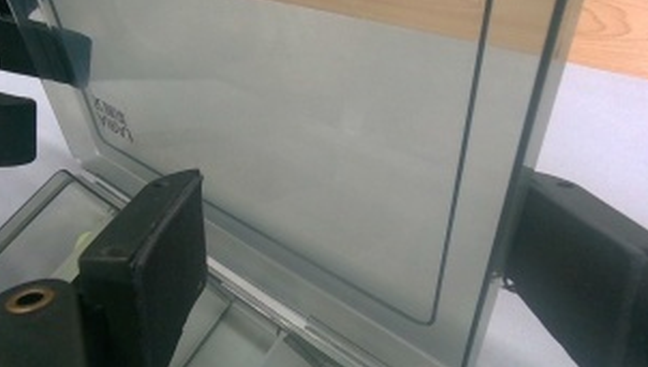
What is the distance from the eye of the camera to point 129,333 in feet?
0.212

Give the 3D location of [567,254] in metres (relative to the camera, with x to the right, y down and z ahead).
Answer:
(0.042, 0.012, 0.082)

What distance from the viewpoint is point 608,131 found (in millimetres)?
202

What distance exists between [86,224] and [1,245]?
0.119ft

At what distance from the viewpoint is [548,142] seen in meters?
0.207

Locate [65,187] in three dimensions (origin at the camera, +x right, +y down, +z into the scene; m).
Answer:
(-0.122, 0.002, 0.216)

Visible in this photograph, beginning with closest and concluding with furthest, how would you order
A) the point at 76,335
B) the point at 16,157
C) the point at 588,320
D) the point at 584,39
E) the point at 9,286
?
the point at 76,335
the point at 588,320
the point at 16,157
the point at 9,286
the point at 584,39

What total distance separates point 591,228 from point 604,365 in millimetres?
22

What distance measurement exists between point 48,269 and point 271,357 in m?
0.141

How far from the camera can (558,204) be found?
0.275ft

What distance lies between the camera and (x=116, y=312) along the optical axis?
64 mm

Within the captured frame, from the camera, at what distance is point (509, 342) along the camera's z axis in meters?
0.165

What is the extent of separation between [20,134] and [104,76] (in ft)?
0.156

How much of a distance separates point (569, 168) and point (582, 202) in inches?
4.98

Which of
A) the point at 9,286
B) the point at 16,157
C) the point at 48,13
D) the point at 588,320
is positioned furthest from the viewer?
the point at 9,286

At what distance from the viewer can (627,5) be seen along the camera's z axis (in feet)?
0.878

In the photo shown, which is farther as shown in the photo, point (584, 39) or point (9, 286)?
point (584, 39)

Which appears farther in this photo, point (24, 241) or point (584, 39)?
point (584, 39)

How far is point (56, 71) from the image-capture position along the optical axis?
198 millimetres

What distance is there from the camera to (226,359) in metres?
0.187

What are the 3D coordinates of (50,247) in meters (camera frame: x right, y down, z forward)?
(-0.131, 0.031, 0.218)

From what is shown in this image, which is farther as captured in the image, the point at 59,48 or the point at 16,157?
the point at 59,48

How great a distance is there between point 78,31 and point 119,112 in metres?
0.034
